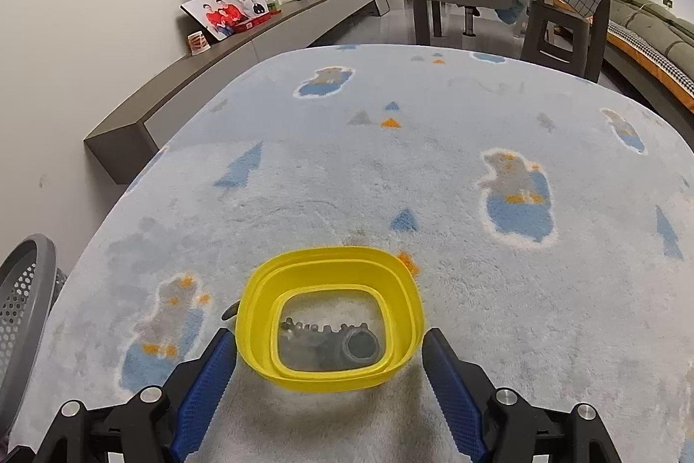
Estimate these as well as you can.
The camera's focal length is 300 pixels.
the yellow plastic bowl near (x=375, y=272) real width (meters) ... 0.076
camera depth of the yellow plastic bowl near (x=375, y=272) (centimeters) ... 13.9
